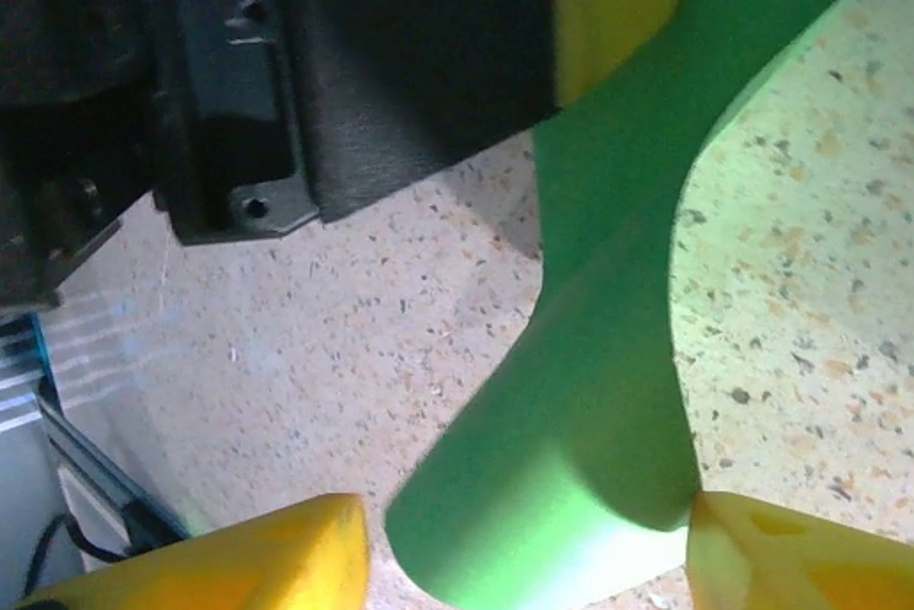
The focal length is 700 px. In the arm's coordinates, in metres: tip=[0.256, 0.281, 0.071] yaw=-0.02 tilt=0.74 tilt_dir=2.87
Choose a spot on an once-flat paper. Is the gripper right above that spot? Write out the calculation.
Once-flat paper: at (603, 424)
Spot straight below the gripper: (603, 473)
Gap right in the image: about -0.003 m
Gap up in the image: about 0.006 m
Image right, in the arm's axes = (cos(yaw), sin(yaw)) = (cos(-0.02), sin(-0.02)) = (1.000, -0.020)
Image up, in the arm's axes = (-sin(yaw), cos(yaw)) = (0.020, 1.000)
Move = gap right * image right + gap up * image up = -0.003 * (1.000, -0.020) + 0.006 * (0.020, 1.000) = (-0.003, 0.006) m
Target = tip + move = (0.256, 0.281) + (-0.003, 0.006) = (0.253, 0.287) m
Length of the move = sqrt((-0.003)^2 + 0.006^2) = 0.007 m
Lined up (within 0.02 m)? 0.007 < 0.02, so yes
